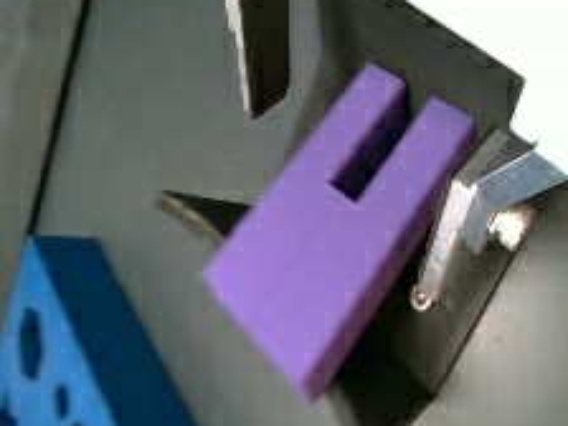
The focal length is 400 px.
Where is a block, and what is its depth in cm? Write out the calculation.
Pixel: (305, 272)
Edge pixels: (256, 344), (405, 108)
Apparent size = √((405 - 256)² + (344 - 108)²) = 279 px
True size ≈ 10.3 cm
Depth = focal length · true size / apparent size = 400 · 10.3 / 279 = 14.8 cm
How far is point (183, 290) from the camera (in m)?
0.277
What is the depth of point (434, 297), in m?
0.140
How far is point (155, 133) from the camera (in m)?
0.295
